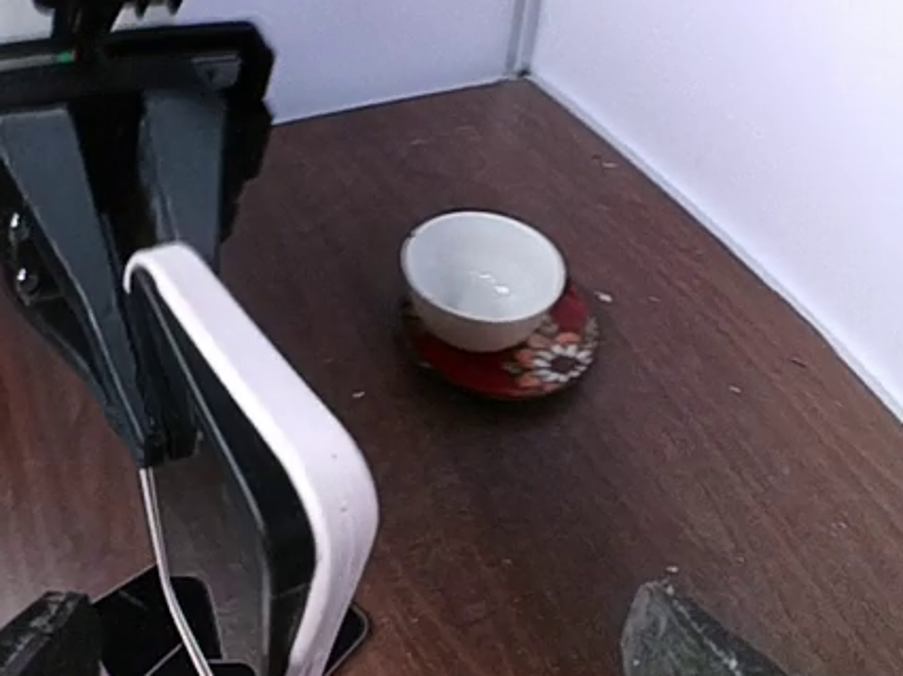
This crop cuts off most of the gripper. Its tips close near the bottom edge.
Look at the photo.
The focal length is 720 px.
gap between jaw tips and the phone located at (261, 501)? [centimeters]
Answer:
2.6cm
